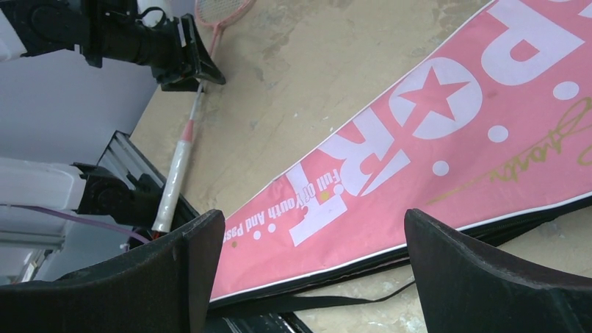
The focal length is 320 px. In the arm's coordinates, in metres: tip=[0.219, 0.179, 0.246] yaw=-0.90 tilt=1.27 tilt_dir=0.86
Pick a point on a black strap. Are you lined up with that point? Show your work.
Black strap: at (286, 303)
Spot straight below the gripper: (420, 250)
Error right in the picture ≈ -0.183 m
Error up in the picture ≈ -0.053 m
Picture right, in the arm's axes = (cos(yaw), sin(yaw)) = (cos(-0.90), sin(-0.90)) = (0.622, -0.783)
Picture up, in the arm's axes = (-sin(yaw), cos(yaw)) = (0.783, 0.622)
Move = error right × picture right + error up × picture up = -0.183 × (0.622, -0.783) + (-0.053) × (0.783, 0.622) = (-0.155, 0.110) m
Target = tip + move = (0.219, 0.179) + (-0.155, 0.110) = (0.064, 0.289) m
Distance to move = √((-0.155)² + 0.110²) = 0.190 m
Lined up (within 0.02 m)? 0.190 ≥ 0.02, so no
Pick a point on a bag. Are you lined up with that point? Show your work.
Bag: at (483, 145)
Spot straight below the gripper: (420, 250)
Error right in the picture ≈ 0.069 m
Error up in the picture ≈ 0.097 m
Picture right, in the arm's axes = (cos(yaw), sin(yaw)) = (cos(-0.90), sin(-0.90)) = (0.622, -0.783)
Picture up, in the arm's axes = (-sin(yaw), cos(yaw)) = (0.783, 0.622)
Move = error right × picture right + error up × picture up = 0.069 × (0.622, -0.783) + 0.097 × (0.783, 0.622) = (0.119, 0.006) m
Target = tip + move = (0.219, 0.179) + (0.119, 0.006) = (0.338, 0.185) m
Distance to move = √(0.119² + 0.006²) = 0.119 m
Lined up (within 0.02 m)? 0.119 ≥ 0.02, so no
